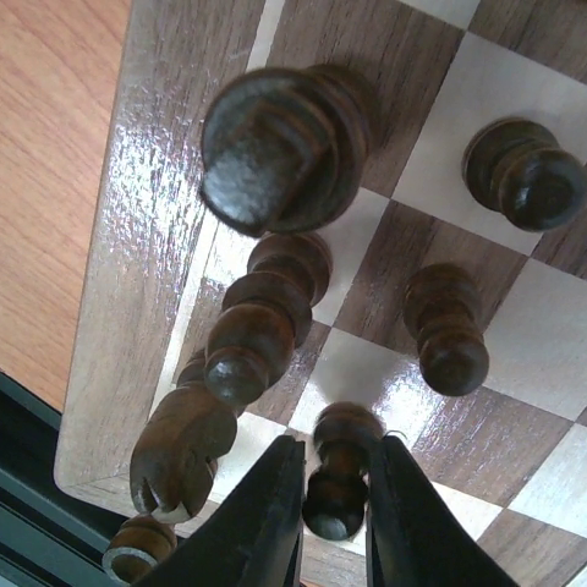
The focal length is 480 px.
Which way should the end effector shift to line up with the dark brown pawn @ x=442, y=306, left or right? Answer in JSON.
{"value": "right"}

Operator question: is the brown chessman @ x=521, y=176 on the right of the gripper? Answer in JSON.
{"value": true}

